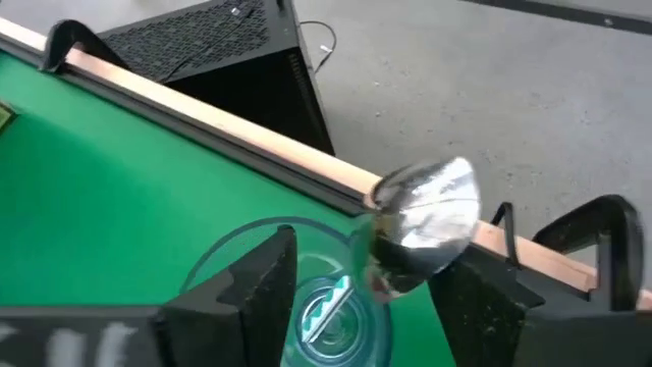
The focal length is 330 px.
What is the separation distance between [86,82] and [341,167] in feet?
1.123

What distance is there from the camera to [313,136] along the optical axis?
3.290ft

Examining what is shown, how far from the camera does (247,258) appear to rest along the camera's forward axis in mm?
80

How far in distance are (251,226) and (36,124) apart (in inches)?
12.90

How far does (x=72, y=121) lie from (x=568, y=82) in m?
1.487

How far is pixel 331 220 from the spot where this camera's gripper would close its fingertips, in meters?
0.186

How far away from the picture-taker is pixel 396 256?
3.23 inches

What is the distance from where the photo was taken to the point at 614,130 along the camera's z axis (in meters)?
1.111

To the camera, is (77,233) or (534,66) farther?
(534,66)

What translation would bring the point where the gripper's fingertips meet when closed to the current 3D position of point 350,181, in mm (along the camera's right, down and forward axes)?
(7, -21, 188)

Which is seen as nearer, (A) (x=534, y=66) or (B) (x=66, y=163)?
(B) (x=66, y=163)

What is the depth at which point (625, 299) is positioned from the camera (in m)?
0.196

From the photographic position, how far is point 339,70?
1409mm

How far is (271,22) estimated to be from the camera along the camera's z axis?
0.753m

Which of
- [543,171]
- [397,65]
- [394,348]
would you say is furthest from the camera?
[397,65]

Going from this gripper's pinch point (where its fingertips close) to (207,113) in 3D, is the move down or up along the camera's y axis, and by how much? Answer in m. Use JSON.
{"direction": "up", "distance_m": 0.095}

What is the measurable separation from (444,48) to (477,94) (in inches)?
10.45

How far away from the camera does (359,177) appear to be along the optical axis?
0.300 metres

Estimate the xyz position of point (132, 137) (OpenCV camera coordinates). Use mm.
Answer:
(-226, -55, 372)

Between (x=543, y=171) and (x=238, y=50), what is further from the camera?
(x=543, y=171)

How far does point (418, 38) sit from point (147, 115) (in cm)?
132.4

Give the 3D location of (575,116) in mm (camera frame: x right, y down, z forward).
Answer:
(866, -244, 1156)

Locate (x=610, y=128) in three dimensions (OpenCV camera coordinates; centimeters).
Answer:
(95.9, -19.3, 111.6)

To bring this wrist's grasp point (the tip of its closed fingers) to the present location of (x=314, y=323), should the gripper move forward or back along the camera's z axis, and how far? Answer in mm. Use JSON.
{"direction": "forward", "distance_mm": 145}

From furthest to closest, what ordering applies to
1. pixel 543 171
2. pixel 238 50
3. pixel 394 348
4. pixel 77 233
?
pixel 543 171 > pixel 238 50 > pixel 77 233 > pixel 394 348

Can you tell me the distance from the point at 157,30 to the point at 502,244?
0.893 meters

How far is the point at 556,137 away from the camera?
113.5 centimetres
